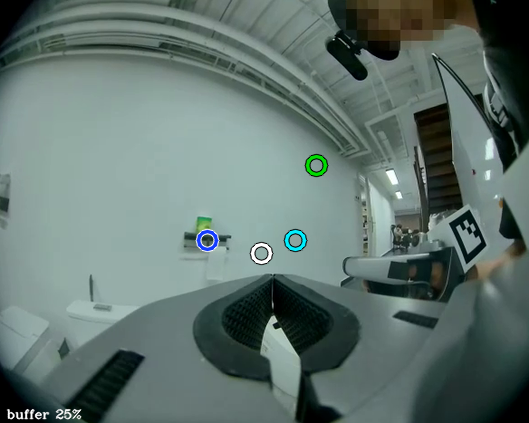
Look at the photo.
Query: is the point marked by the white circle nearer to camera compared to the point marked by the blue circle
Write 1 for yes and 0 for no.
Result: 0
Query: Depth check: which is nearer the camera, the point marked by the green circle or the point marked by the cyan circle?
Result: point marked by the cyan circle
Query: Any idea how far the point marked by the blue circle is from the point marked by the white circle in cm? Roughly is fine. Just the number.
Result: 46
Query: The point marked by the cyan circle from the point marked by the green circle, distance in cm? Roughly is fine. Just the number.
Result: 103
